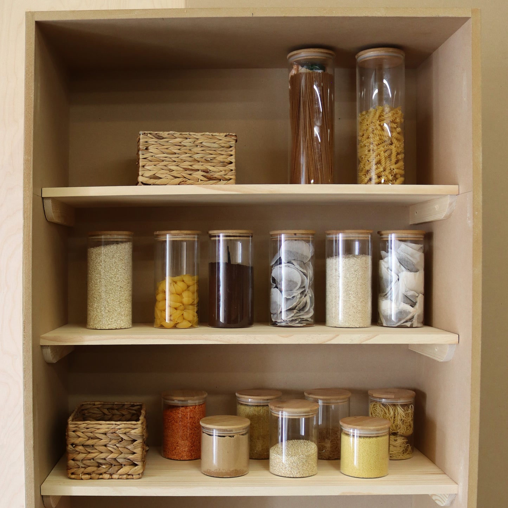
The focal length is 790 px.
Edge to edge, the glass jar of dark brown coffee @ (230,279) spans 0.3 feet.
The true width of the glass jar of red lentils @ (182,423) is 0.3 feet.
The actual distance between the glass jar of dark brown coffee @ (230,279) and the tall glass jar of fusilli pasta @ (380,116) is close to 1.5 feet.
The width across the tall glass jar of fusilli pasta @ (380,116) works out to 0.3 feet.
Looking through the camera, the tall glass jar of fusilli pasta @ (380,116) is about 5.5 feet away.
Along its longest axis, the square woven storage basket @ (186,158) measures 0.7 feet.
